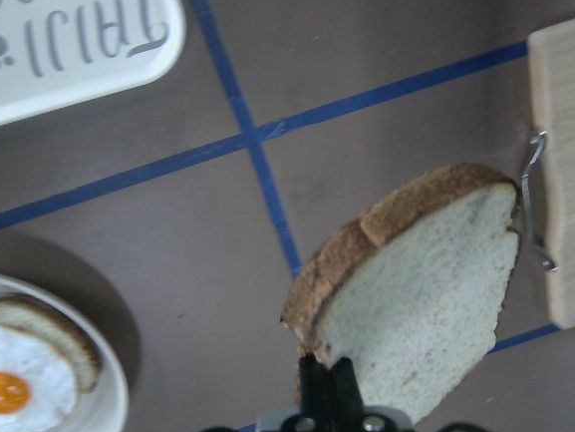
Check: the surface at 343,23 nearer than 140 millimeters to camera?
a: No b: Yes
a

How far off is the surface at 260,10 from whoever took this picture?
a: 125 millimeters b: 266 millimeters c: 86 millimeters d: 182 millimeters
b

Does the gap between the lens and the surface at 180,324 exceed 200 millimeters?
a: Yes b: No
a

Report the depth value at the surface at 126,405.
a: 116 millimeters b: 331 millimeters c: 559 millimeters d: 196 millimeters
b

